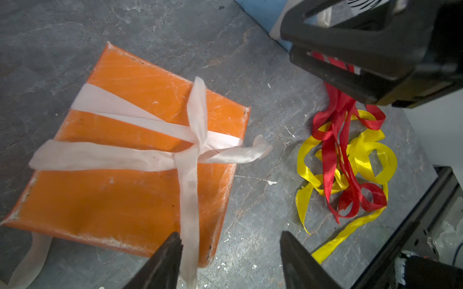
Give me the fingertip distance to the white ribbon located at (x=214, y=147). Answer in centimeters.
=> It measures 6.3 cm.
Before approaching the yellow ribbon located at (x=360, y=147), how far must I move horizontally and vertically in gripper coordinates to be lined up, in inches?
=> Move the gripper 9.3 in right and 1.7 in down.
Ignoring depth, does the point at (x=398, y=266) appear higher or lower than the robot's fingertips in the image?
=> In the image, the point at (x=398, y=266) appears lower than the robot's fingertips.
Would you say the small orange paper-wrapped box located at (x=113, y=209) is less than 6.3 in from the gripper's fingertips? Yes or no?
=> yes
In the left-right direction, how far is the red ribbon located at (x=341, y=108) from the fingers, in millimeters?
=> Around 200 mm right.
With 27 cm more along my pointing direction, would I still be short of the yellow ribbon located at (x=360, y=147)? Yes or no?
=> no
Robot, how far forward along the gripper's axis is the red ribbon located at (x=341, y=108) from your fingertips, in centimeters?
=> It's 22.3 cm.
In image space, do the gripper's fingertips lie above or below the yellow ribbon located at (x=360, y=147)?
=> In the camera image, the gripper's fingertips are below the yellow ribbon located at (x=360, y=147).
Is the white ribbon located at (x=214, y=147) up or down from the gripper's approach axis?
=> In the gripper's frame, the vertical direction toward the white ribbon located at (x=214, y=147) is up.
